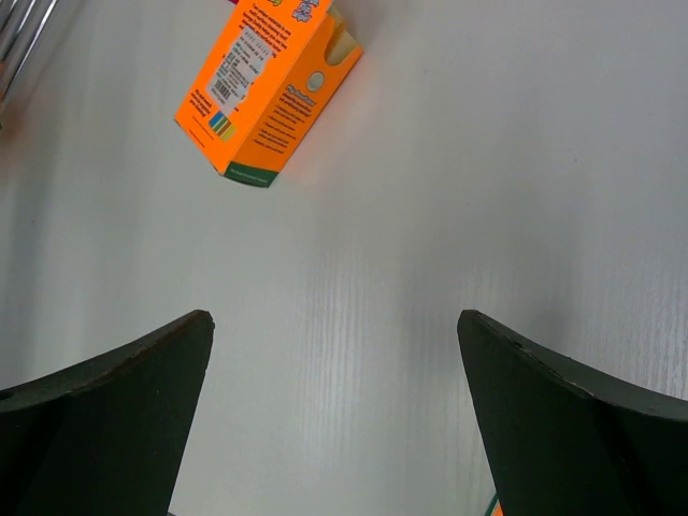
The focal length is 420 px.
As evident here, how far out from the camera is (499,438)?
4.37 inches

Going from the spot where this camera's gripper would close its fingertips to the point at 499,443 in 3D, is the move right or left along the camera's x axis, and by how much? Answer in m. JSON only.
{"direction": "right", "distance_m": 0.045}

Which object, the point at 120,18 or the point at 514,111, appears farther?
the point at 120,18

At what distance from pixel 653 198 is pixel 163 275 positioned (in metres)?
0.34

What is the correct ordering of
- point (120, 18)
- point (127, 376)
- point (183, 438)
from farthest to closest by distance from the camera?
point (120, 18), point (183, 438), point (127, 376)

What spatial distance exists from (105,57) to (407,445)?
1.524 ft

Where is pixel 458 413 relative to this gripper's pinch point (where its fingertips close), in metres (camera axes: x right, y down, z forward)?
(0.065, 0.062, 0.077)

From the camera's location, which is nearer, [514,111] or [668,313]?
[668,313]

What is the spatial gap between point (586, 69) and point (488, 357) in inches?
6.85

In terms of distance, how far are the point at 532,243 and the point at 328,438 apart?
16.8 cm

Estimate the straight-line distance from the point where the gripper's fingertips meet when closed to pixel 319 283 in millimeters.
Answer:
129

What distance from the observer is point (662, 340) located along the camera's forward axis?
0.18 meters

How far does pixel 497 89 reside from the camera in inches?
9.10

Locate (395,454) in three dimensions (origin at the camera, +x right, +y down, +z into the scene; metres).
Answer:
(0.029, 0.111, 0.241)

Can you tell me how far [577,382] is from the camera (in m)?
0.08

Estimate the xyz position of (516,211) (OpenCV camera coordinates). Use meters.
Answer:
(0.091, -0.026, 0.221)

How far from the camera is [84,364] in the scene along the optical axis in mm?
95

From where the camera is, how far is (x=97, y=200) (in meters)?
0.41

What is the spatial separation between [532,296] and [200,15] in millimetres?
353

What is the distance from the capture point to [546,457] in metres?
0.08

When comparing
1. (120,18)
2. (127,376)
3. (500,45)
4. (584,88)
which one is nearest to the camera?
(127,376)

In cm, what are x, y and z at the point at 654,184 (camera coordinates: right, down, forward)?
(14.3, -3.6, 19.2)

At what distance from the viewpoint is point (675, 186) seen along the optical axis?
7.40 inches

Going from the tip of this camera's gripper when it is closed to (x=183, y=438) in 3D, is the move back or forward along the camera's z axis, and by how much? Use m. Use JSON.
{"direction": "back", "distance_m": 0.025}

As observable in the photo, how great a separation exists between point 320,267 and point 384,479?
13.4cm

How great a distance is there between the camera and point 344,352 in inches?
10.38

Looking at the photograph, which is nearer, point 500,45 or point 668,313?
point 668,313
